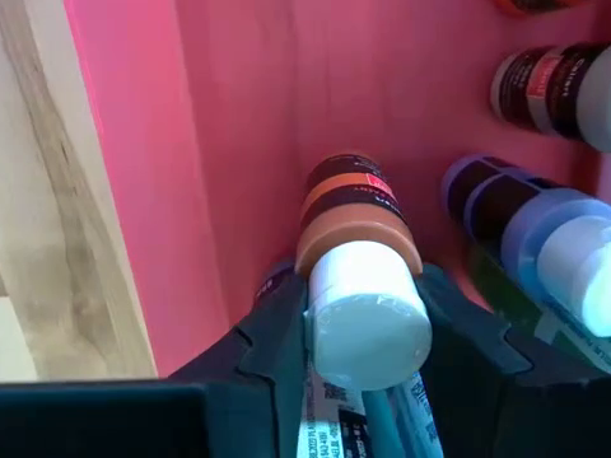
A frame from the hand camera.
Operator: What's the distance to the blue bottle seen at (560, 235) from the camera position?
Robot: 108 millimetres
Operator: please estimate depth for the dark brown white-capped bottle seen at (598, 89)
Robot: 107 millimetres
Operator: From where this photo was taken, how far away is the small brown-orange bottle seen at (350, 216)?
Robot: 105 millimetres
